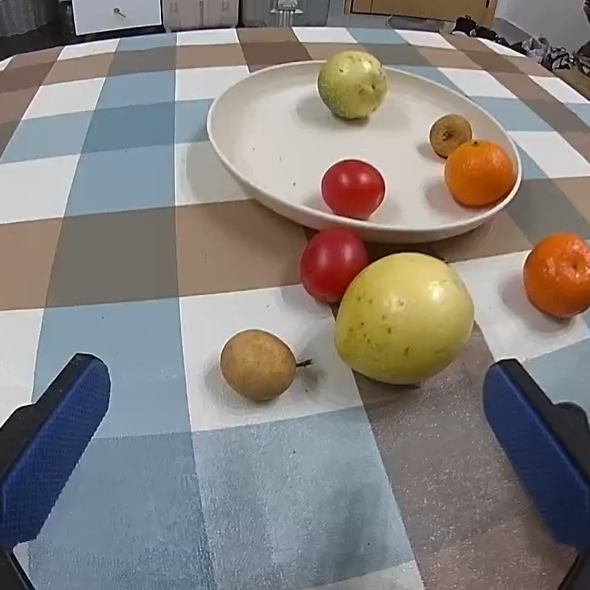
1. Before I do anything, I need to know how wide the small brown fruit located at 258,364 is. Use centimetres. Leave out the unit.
3.2
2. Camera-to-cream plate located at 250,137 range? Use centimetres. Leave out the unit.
33.5
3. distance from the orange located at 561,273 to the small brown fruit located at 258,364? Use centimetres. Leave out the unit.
16.7
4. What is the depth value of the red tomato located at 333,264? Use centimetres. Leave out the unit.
21.6
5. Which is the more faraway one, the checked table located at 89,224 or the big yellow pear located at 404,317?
checked table
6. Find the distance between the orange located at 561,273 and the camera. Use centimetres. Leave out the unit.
21.3
